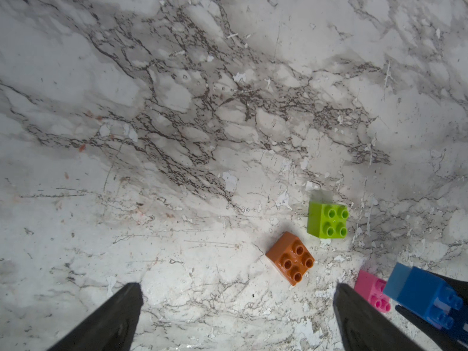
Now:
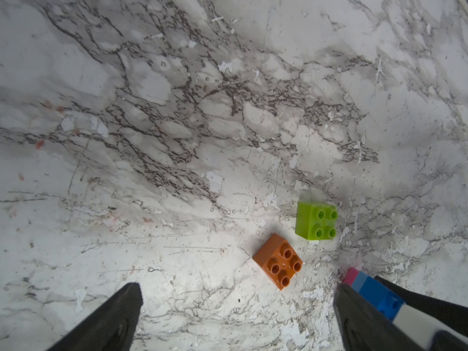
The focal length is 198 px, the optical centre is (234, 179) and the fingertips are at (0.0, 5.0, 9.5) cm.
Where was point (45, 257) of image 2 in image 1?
[83, 246]
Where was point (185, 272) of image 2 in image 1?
[203, 265]
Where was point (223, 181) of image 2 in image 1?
[238, 181]
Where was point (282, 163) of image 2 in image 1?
[293, 164]
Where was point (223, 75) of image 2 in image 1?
[237, 85]
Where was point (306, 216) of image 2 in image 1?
[317, 215]
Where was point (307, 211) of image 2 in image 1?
[318, 210]
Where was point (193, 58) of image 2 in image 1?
[211, 71]
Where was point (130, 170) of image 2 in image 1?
[155, 171]
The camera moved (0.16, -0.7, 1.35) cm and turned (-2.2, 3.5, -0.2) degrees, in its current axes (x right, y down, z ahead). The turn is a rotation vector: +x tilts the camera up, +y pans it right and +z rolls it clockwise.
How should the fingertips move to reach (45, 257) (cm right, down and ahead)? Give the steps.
In image 1: (83, 246)
Lens distortion: small
Corrected for the turn = (83, 246) rotated by (2.2, -3.5, 0.2) degrees = (65, 240)
Parallax in x = 65 - 45 = 20 px
Pixels from centre = 65 - 234 = -169 px
Depth = (focal length × move right - pixels from centre × move ahead) / parallax = (198 × 0.16 - (-169) × 1.35) / 20 = (31.68 - (-228.15)) / 20 = 259.83 / 20 = 13.0 cm
Right of the camera ≈ -12.5 cm
Down from the camera ≈ 4.8 cm
Offset = (right, down, depth) - fingertips = (-12.5, 4.8, 13.0) - (0.0, 5.0, 9.5) = (-12.5, -0.2, 3.5) cm
If I closed now, would that point be between the fingertips? no
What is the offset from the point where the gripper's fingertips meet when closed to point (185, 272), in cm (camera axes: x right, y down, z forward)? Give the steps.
In image 1: (203, 265)
Lens distortion: small
Corrected for the turn = (203, 265) rotated by (2.2, -3.5, 0.2) degrees = (191, 257)
Parallax in y = 257 - 272 = -15 px
Pixels from centre = 257 - 179 = 78 px
Depth = (focal length × move down - pixels from centre × move ahead) / parallax = (198 × (-0.7) - 78 × 1.35) / (-15) = (-138.6 - 105.3) / (-15) = -243.9 / (-15) = 16.3 cm
Right of the camera ≈ -4.0 cm
Down from the camera ≈ 7.2 cm
Offset = (right, down, depth) - fingertips = (-4.0, 7.2, 16.3) - (0.0, 5.0, 9.5) = (-4.0, 2.2, 6.8) cm
If I closed now, would that point be between the fingertips? no
